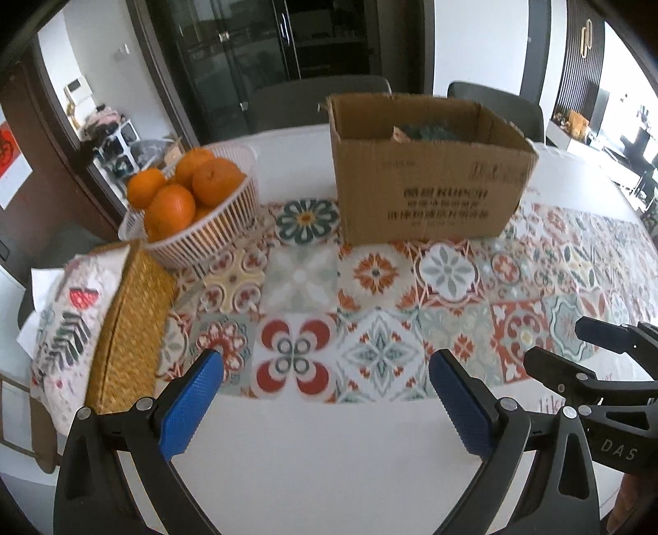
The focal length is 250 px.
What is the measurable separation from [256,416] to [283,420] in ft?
0.101

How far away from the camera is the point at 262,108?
0.523m

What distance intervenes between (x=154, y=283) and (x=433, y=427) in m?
0.372

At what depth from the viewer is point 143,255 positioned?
26.4cm

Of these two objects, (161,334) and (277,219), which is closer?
(161,334)

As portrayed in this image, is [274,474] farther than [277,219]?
No

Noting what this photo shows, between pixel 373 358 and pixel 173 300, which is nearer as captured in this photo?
pixel 373 358

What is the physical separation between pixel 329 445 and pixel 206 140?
185.6 cm

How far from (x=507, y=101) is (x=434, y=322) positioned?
734mm

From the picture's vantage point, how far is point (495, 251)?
297mm

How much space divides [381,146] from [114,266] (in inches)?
12.12

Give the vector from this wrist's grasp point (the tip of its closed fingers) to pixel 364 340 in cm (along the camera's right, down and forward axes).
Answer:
(4.1, 3.0, 13.0)

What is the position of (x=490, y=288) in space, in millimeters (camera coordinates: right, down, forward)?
(207, 11, 271)

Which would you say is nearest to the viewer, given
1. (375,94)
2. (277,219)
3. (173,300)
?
(375,94)

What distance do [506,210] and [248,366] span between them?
365 millimetres

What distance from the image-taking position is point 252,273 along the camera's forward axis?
0.326m

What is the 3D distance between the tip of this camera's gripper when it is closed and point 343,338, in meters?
0.139

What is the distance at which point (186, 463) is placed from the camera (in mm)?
201

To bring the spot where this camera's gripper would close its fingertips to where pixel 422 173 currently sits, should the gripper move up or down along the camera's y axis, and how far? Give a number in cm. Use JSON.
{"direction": "up", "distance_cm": 13.9}

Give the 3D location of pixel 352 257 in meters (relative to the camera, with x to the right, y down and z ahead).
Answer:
(0.034, -0.028, 0.319)

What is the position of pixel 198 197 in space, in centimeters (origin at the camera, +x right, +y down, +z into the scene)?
(-16.9, -10.8, 29.1)

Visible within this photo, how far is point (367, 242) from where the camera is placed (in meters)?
0.319

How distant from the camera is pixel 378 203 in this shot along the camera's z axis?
259 mm

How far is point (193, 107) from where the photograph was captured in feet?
3.878

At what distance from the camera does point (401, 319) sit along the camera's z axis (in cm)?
26.9

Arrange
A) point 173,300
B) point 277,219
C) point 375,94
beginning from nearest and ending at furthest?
point 375,94 → point 173,300 → point 277,219

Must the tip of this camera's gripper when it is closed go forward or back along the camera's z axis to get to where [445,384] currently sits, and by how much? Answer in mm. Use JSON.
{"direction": "back", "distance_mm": 38}
